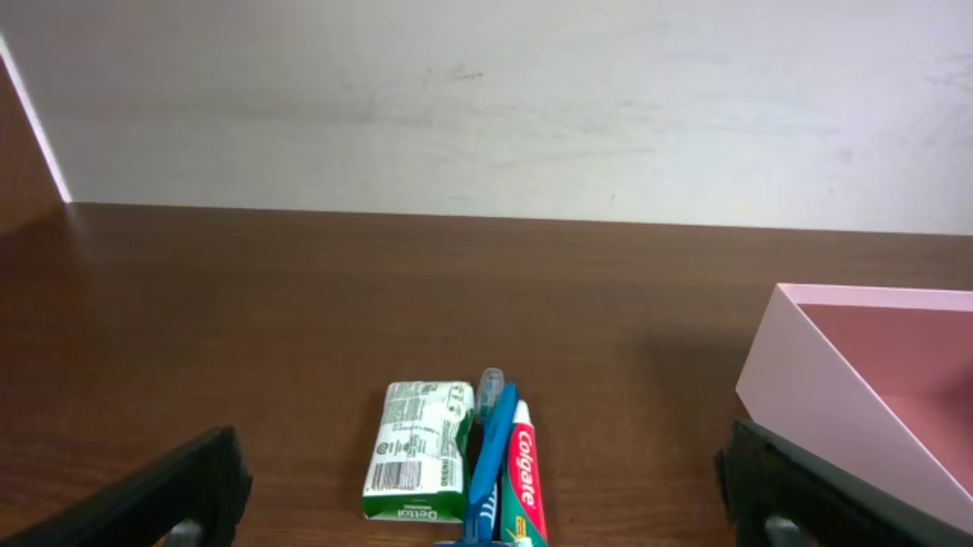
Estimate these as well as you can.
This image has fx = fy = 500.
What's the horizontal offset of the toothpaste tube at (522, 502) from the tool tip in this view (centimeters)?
Roughly 1.8 cm right for the toothpaste tube at (522, 502).
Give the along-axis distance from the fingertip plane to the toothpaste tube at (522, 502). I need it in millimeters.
That'd be 107 mm.
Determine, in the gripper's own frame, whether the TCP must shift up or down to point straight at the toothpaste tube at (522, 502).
In the gripper frame, the vertical direction toward the toothpaste tube at (522, 502) is down.
